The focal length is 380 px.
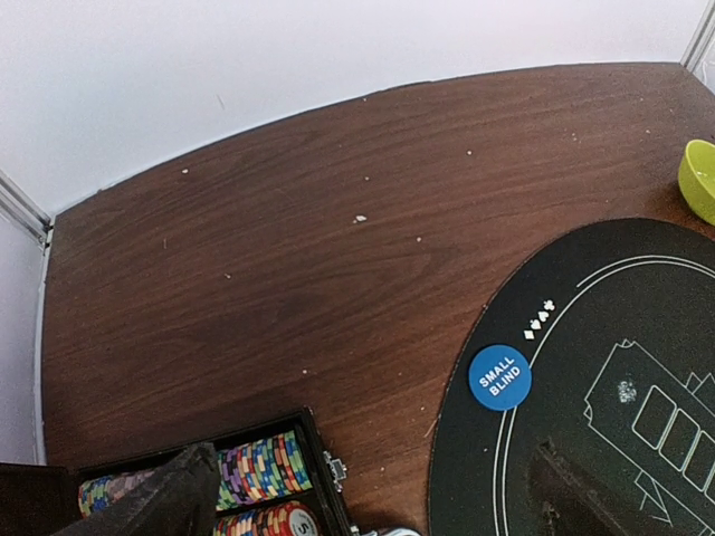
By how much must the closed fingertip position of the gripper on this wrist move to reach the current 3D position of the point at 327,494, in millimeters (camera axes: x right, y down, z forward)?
(-25, 78, 108)

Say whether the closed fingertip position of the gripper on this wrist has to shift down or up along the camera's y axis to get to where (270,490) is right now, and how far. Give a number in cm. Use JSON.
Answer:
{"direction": "down", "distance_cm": 7.5}

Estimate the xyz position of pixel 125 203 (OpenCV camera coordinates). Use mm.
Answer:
(-277, -86, 363)

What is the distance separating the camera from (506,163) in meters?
0.356

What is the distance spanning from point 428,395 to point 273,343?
0.406 feet

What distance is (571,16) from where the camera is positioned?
1.270ft

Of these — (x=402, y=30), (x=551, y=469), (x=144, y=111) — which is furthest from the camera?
(x=402, y=30)

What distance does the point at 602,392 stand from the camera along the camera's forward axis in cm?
24.5

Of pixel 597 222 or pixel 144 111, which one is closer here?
pixel 597 222

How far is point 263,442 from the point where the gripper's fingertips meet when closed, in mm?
145

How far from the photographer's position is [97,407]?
0.852 ft

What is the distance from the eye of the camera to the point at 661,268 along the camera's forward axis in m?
0.289

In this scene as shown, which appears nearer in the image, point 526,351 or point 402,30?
point 526,351

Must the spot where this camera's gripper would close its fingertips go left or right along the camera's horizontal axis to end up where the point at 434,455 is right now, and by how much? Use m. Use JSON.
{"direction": "right", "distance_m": 0.044}

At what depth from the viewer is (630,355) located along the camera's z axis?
0.838 ft

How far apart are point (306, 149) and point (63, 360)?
334 millimetres

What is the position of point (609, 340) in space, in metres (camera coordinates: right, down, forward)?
(0.199, 0.050, 0.263)

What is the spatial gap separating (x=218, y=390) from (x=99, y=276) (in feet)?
0.631

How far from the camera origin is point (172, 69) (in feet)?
1.044

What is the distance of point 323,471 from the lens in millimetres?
207

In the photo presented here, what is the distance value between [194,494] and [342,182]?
31.1cm

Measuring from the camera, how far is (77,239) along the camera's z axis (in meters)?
0.347

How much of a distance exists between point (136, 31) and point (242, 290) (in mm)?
284

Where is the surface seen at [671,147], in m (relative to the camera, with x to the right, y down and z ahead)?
(0.408, -0.176, 0.370)

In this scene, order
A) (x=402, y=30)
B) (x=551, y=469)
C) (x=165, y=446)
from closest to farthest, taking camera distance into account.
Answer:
(x=551, y=469)
(x=165, y=446)
(x=402, y=30)

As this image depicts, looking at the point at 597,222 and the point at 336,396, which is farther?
the point at 597,222

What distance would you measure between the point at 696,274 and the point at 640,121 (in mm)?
242
